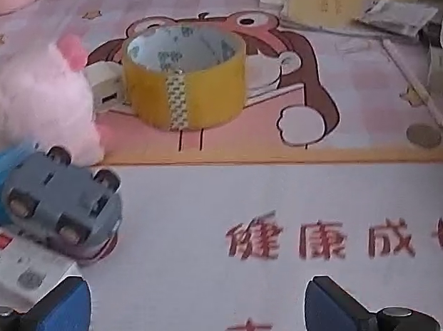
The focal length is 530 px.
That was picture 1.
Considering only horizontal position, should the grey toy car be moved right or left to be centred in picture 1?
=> Right.
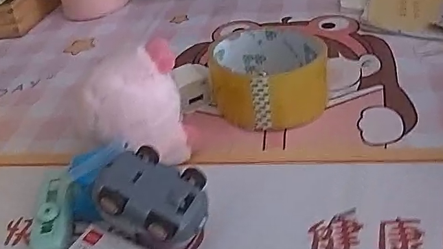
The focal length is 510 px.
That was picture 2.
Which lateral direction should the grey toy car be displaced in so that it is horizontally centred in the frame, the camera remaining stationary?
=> Right.
